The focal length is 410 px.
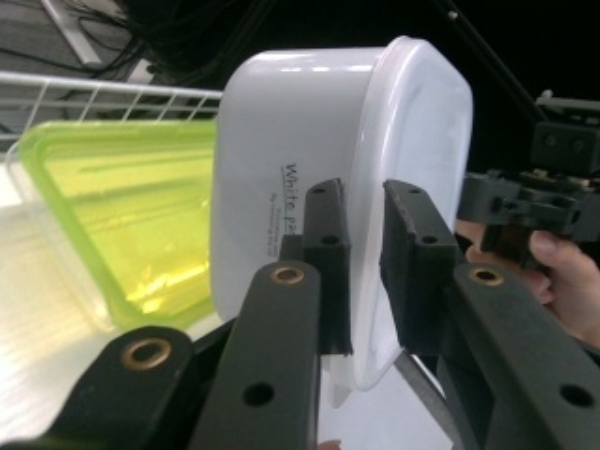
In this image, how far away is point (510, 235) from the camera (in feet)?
0.873

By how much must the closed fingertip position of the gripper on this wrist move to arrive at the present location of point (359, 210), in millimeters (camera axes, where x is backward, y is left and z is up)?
(-7, -3, -1)

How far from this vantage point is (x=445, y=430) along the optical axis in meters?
0.631

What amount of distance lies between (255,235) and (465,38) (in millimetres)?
1157

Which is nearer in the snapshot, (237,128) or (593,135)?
(237,128)

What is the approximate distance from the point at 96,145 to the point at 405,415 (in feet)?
1.861

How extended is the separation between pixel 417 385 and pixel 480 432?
0.655m

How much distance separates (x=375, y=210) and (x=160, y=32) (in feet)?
5.854

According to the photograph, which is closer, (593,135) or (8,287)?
(8,287)

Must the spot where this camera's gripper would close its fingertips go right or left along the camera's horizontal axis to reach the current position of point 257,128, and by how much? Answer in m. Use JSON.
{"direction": "left", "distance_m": 0.029}

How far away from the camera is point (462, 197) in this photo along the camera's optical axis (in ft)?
0.669

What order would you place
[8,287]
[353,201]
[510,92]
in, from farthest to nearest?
1. [510,92]
2. [8,287]
3. [353,201]

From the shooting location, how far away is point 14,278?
195mm

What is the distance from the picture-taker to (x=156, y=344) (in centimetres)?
6.3

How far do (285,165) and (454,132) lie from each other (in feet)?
0.293

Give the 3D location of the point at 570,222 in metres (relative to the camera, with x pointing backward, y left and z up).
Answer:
(-0.213, -0.151, 0.002)

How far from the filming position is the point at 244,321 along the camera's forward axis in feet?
0.211

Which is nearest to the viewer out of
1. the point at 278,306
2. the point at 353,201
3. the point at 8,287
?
the point at 278,306

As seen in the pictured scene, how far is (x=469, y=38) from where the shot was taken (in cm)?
107.1

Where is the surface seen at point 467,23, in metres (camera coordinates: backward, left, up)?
(-1.066, -0.456, 0.549)

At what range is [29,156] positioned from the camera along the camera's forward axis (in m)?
0.176

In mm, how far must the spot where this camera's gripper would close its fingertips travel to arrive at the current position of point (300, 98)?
46

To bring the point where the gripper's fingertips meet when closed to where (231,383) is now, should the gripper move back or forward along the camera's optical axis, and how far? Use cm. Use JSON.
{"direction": "back", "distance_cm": 5.4}

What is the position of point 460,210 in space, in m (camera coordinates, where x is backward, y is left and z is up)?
(-0.206, -0.084, 0.007)

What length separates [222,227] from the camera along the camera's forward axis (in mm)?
161

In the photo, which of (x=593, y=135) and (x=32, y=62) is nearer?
(x=593, y=135)

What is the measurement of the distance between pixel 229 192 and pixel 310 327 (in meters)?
0.102
